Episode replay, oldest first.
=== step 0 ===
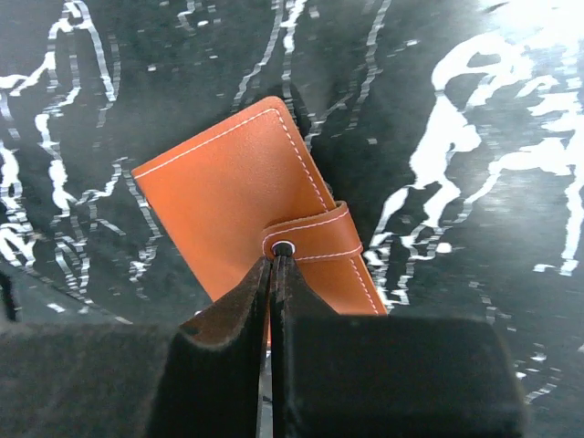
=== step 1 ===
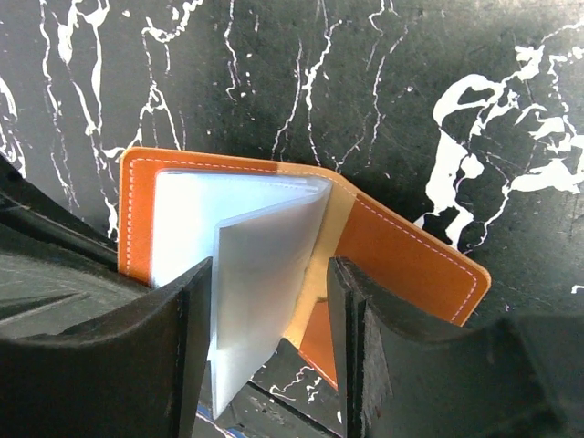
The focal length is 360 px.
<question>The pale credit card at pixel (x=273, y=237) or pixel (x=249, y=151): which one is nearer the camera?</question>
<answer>the pale credit card at pixel (x=273, y=237)</answer>
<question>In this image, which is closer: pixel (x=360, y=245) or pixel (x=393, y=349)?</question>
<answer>pixel (x=393, y=349)</answer>
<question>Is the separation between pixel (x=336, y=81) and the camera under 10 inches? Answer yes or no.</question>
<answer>yes</answer>
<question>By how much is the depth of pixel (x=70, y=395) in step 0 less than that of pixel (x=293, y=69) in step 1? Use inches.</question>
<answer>4.6 inches</answer>
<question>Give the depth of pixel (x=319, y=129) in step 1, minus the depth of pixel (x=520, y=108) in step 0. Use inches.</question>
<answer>1.6 inches</answer>
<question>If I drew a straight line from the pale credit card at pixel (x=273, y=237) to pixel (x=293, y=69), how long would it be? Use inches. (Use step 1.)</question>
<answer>roughly 2.7 inches</answer>
